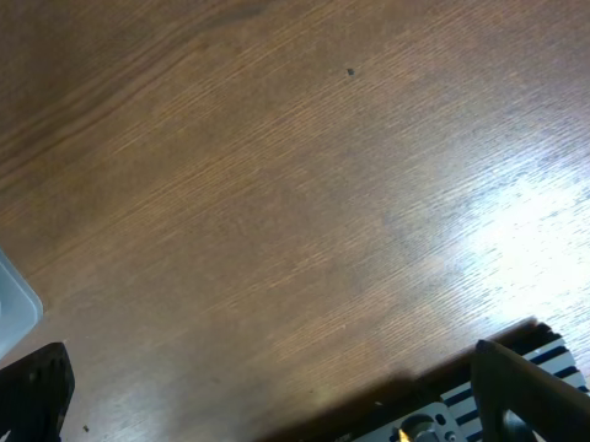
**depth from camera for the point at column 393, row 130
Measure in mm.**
298 mm

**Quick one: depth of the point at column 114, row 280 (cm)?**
31.6 cm

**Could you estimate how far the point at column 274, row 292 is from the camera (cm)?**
32.2 cm

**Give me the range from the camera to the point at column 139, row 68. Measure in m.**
0.284 m

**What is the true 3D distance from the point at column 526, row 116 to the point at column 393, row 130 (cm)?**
9.5 cm

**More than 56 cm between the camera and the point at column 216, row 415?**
no

